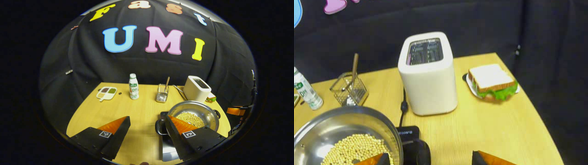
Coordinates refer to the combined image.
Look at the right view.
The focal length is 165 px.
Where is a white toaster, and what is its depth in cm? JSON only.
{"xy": [427, 73], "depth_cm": 33.8}
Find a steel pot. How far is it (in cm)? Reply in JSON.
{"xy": [325, 142], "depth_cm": 30.5}
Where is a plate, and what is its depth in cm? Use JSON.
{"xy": [471, 86], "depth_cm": 47.3}
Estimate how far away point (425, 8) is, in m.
0.68
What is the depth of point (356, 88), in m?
0.52
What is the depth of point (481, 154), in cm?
12.6
